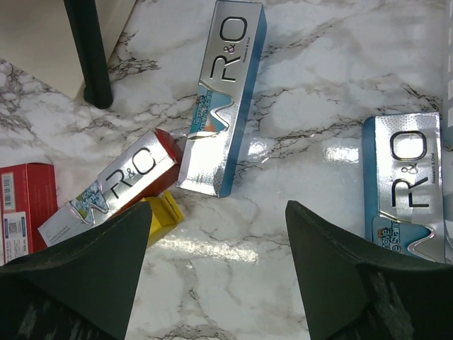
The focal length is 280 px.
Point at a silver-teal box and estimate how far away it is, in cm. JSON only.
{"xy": [238, 25], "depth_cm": 25.9}
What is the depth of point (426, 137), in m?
0.215
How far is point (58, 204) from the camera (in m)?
0.362
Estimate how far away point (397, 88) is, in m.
0.257
